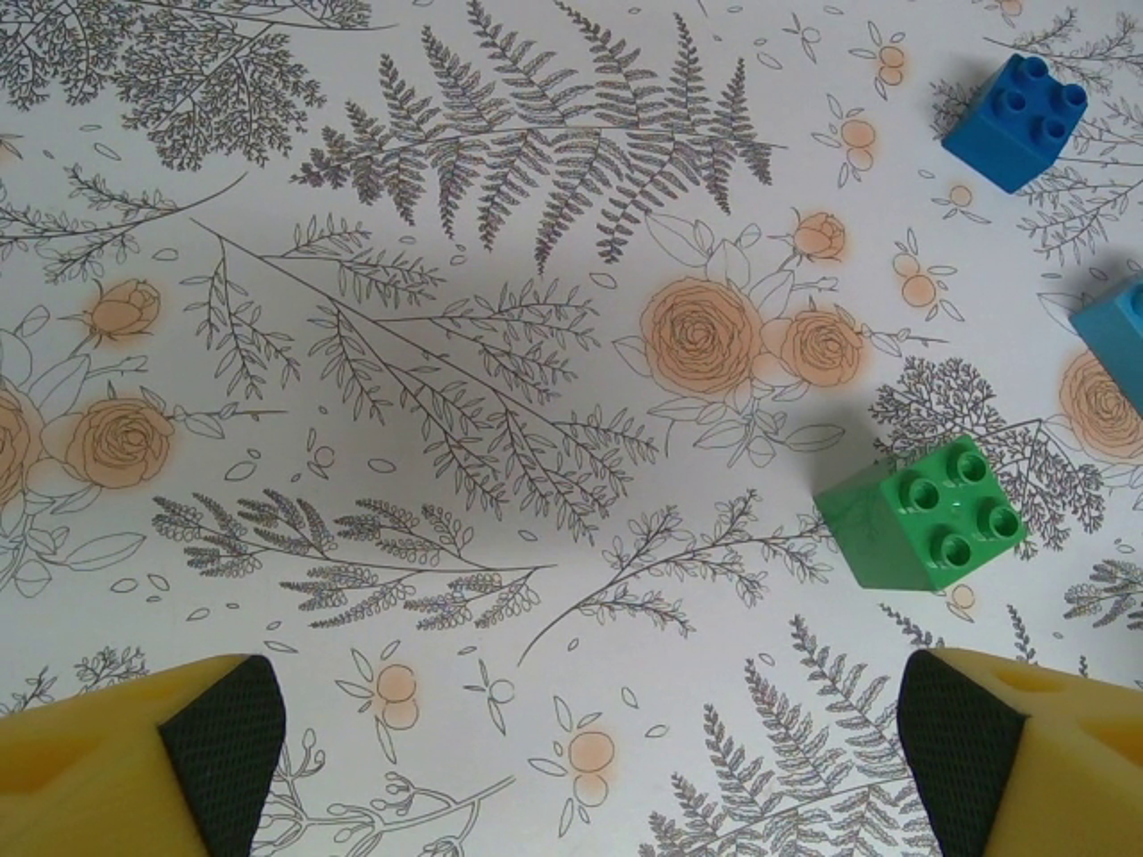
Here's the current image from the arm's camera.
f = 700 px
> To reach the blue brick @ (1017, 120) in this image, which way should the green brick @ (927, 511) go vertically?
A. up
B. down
A.
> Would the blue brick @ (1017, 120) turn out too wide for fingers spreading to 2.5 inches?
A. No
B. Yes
A.
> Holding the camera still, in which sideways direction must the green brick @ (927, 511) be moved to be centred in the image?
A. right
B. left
B.
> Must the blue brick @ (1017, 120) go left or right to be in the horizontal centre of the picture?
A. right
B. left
B.
